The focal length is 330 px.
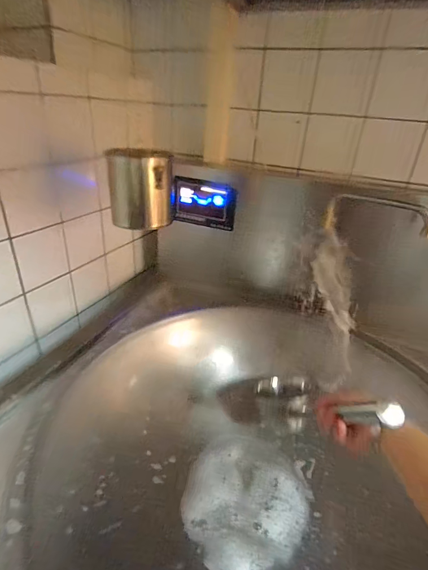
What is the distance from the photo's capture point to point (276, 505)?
28.82 inches

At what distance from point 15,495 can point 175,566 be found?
1.062ft

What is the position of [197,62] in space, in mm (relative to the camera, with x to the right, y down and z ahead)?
(-51, -707, 1033)

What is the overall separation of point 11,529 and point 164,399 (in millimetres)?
415

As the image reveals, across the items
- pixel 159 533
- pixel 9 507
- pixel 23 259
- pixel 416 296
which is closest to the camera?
pixel 9 507

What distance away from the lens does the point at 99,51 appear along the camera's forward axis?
0.947m

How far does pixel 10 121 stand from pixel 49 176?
0.483ft

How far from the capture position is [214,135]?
1.036 meters

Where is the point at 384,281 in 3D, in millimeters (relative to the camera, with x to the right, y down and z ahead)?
(710, -15, 1353)

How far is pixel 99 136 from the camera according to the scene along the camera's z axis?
0.928 meters

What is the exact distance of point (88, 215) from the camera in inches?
38.13

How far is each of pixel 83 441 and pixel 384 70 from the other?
42.10 inches

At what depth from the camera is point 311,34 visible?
0.836 m

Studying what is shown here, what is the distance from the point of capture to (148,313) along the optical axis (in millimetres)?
1043

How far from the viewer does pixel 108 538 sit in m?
0.583

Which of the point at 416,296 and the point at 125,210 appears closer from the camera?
the point at 125,210

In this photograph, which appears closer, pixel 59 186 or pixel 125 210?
pixel 125 210

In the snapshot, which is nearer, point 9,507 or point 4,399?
point 9,507

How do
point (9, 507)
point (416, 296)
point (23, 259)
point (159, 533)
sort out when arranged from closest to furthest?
point (9, 507) < point (159, 533) < point (23, 259) < point (416, 296)

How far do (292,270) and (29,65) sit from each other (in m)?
0.828

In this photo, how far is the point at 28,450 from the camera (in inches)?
22.33

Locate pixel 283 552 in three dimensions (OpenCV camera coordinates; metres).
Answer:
(0.140, 0.538, 0.653)

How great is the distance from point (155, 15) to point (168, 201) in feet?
2.292
